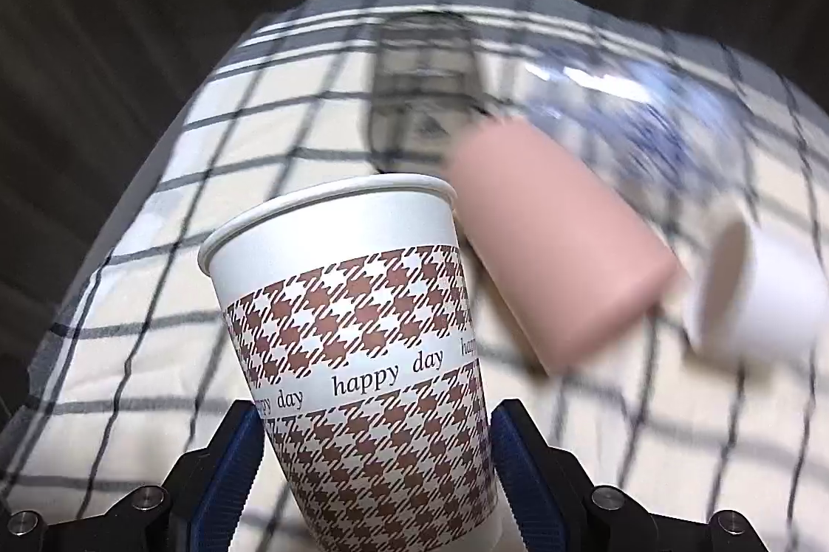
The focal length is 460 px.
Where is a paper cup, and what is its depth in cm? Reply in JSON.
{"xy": [363, 369], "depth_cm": 9.0}
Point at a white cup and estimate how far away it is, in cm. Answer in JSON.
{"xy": [762, 302], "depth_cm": 13.8}
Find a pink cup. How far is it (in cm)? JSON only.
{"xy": [555, 243], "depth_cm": 15.9}
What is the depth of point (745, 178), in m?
0.218
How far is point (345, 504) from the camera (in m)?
0.093
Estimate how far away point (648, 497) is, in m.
0.171
